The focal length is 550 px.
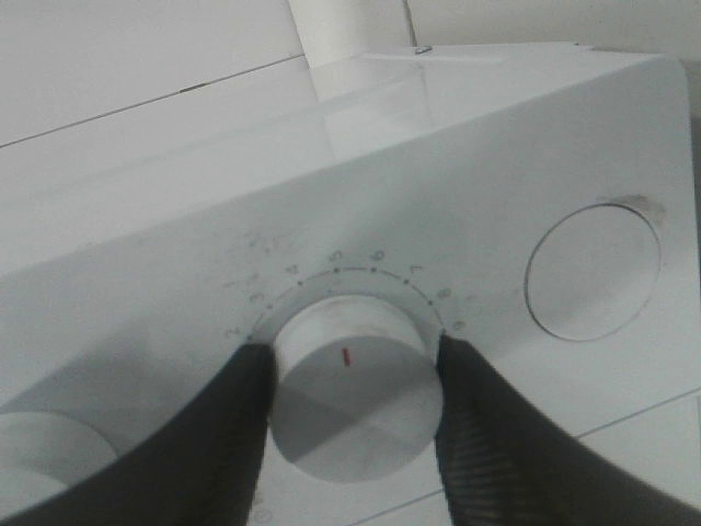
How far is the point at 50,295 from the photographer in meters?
0.11

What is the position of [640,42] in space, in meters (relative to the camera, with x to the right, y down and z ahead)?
(0.082, -0.057, 0.157)

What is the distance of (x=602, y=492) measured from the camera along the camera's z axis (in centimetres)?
6.6

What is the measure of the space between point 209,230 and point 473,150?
2.29 inches

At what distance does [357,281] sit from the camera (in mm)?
121

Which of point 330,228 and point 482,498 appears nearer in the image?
point 482,498

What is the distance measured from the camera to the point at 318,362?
10.6 cm

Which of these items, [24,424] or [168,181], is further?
[168,181]

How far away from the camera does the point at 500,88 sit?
5.20 inches

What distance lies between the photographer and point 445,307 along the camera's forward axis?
12.7cm

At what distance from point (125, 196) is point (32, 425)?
0.06 m

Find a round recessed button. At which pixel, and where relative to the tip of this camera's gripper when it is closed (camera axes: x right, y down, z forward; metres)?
[594, 275], offset (0.058, -0.023, 0.012)

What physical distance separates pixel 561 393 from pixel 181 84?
2.719 feet

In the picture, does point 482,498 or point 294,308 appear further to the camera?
point 294,308

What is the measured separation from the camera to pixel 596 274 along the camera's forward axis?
132 millimetres

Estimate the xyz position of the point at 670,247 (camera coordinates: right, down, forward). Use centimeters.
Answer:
(7.8, 0.1, 13.4)

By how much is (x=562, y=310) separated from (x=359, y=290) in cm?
5.1

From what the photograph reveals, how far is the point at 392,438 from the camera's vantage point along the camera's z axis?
114 millimetres
